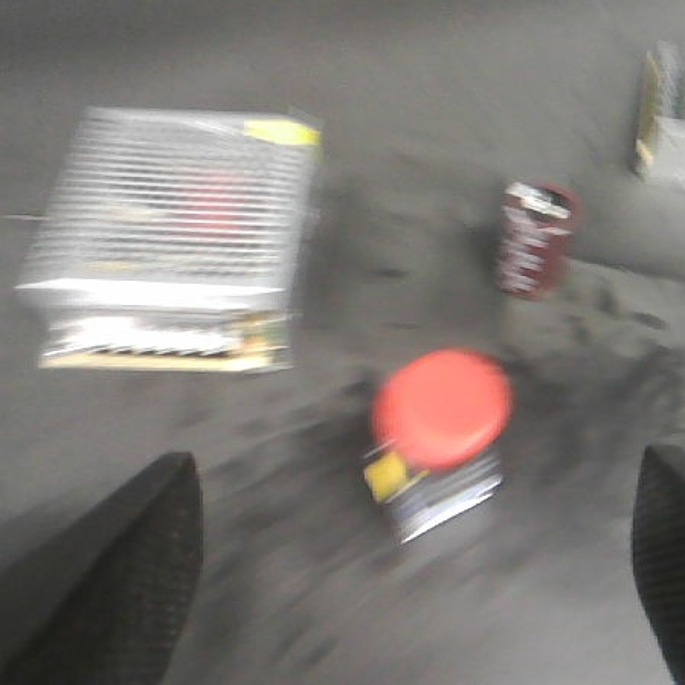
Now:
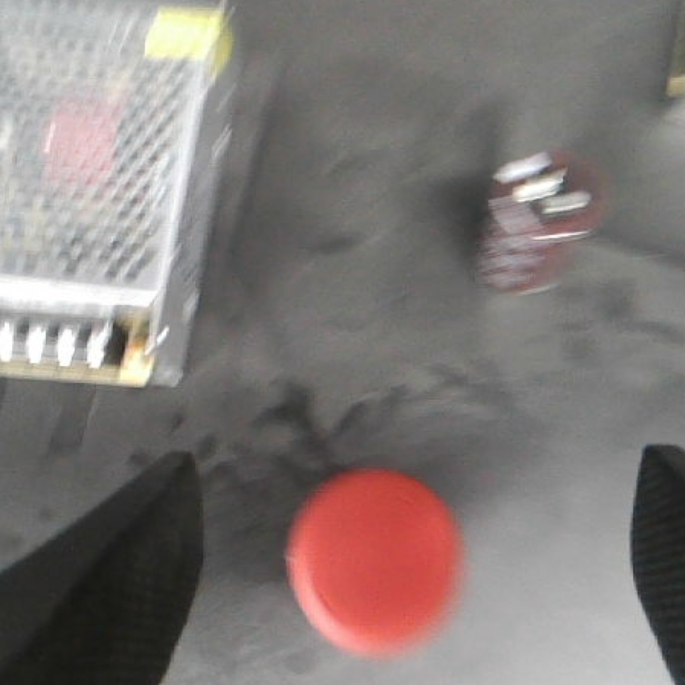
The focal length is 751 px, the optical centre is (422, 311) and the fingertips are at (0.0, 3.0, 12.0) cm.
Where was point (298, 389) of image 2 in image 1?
[371, 371]
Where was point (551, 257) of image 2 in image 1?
[550, 262]
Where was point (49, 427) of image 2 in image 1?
[194, 404]
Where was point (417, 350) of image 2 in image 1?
[456, 339]
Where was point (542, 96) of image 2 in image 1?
[537, 169]
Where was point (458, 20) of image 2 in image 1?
[470, 125]
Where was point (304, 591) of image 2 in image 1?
[404, 418]
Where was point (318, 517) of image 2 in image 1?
[407, 379]
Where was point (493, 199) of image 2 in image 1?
[502, 206]
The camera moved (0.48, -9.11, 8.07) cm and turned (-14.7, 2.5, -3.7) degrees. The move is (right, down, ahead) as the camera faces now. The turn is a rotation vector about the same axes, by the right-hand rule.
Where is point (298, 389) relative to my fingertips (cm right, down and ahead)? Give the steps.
Same point in image 1: (371, 371)
Lens distortion: small
Corrected for the turn = (371, 371) rotated by (14.7, -2.5, 3.7) degrees = (339, 172)
Disparity in y = 172 - 389 = -217 px
Pixels from centre = 172 - 311 = -139 px
Depth = (focal length × move down - pixels from centre × move ahead) / disparity = (751 × (-9.11) - (-139) × 8.07) / (-217) = (-6841.61 - (-1121.73)) / (-217) = -5719.88 / (-217) = 26.4 cm
Right of the camera = (x - centre x) × depth / focal length = (298 - 422) × 26.4 / 751 = -4.4 cm
Down from the camera = (y - centre y) × depth / focal length = (389 - 311) × 26.4 / 751 = 2.7 cm
Offset = (right, down, depth) - fingertips = (-4.4, 2.7, 26.4) - (0.0, 3.0, 12.0) = (-4.4, -0.3, 14.4) cm
Between the fingers? no
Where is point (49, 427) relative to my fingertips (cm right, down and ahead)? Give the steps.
Same point in image 1: (194, 404)
Lens distortion: small
Corrected for the turn = (194, 404) rotated by (14.7, -2.5, 3.7) degrees = (157, 194)
Disparity in y = 194 - 427 = -233 px
Pixels from centre = 194 - 311 = -117 px
Depth = (focal length × move down - pixels from centre × move ahead) / disparity = (751 × (-9.11) - (-117) × 8.07) / (-233) = (-6841.61 - (-944.19)) / (-233) = -5897.42 / (-233) = 25.3 cm
Right of the camera = (x - centre x) × depth / focal length = (49 - 422) × 25.3 / 751 = -12.6 cm
Down from the camera = (y - centre y) × depth / focal length = (427 - 311) × 25.3 / 751 = 3.9 cm
Offset = (right, down, depth) - fingertips = (-12.6, 3.9, 25.3) - (0.0, 3.0, 12.0) = (-12.6, 0.9, 13.3) cm
Between the fingers? no
